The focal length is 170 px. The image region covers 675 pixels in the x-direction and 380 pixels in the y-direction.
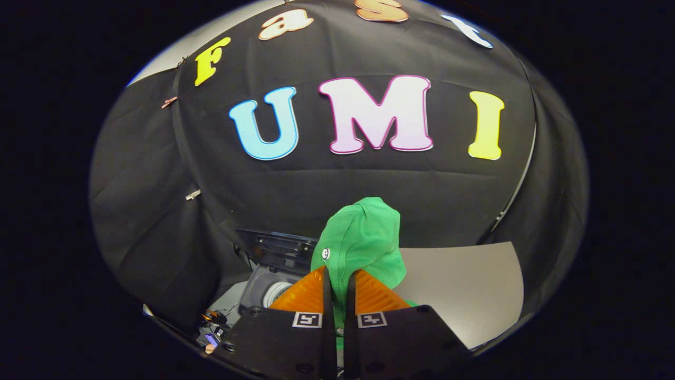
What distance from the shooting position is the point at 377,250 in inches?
5.40

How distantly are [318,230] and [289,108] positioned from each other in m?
0.657

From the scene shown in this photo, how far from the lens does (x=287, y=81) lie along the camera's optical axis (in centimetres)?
44.5

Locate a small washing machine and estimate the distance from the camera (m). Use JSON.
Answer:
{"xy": [266, 287], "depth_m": 0.543}

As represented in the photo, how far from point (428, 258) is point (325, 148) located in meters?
0.504

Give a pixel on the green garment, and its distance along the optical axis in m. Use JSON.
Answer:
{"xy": [361, 237], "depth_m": 0.137}

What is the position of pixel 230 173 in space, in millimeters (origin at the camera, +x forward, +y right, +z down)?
(740, -567, -135)

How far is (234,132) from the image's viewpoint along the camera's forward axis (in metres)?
0.592

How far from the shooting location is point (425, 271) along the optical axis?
0.896 feet

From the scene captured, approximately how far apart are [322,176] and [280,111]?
330 mm

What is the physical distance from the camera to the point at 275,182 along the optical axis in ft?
2.367

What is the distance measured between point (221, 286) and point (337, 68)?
6.350ft

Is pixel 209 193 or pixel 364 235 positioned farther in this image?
pixel 209 193

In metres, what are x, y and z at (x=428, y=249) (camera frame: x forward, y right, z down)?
(0.325, 0.185, 0.129)

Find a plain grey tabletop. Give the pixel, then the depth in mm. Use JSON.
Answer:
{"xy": [464, 290], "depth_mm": 206}

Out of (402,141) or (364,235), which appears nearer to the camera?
(364,235)

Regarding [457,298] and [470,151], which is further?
[470,151]

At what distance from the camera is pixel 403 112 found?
45.9 centimetres

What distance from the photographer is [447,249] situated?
1.018 ft

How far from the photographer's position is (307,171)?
65.8cm

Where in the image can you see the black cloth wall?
(158, 221)
